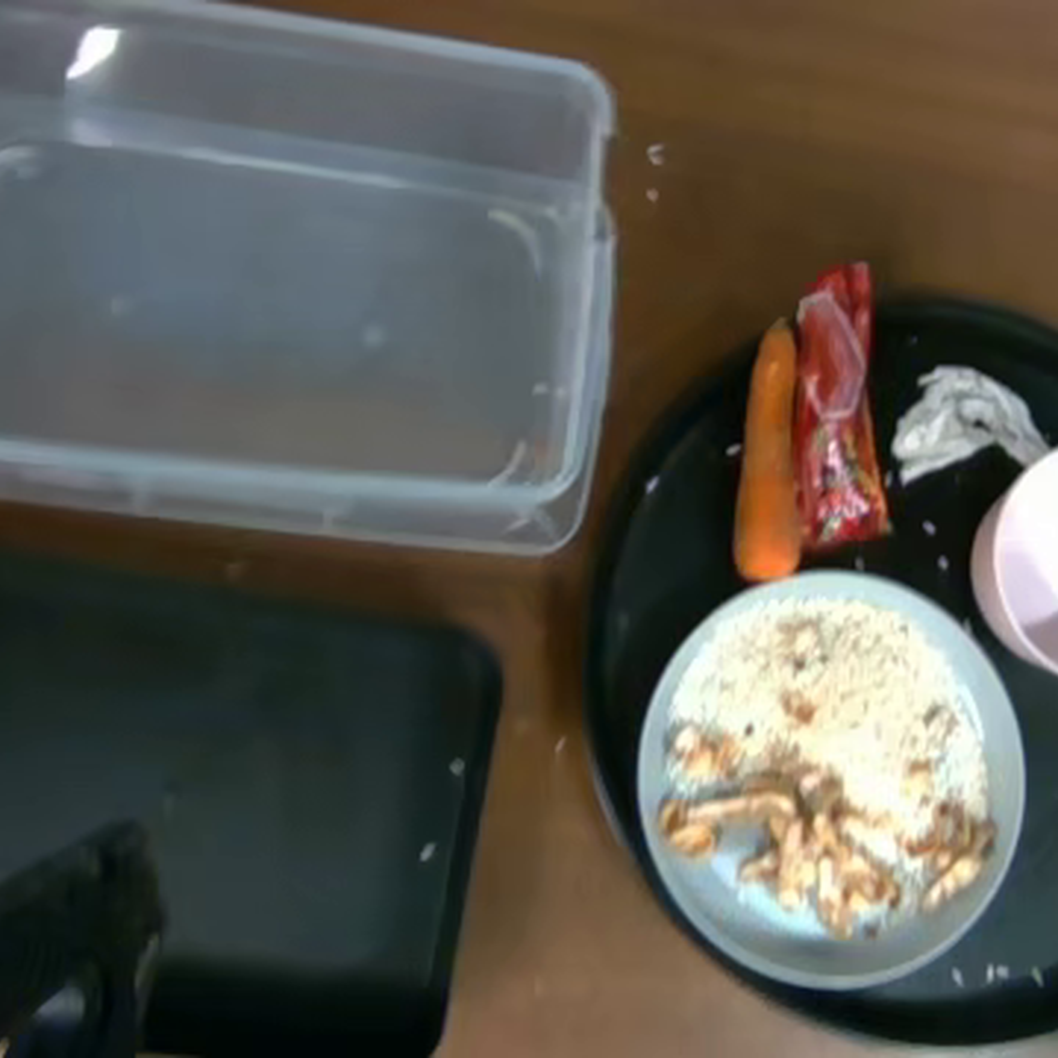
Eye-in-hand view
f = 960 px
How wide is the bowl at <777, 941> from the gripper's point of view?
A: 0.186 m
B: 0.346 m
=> A: 0.186 m
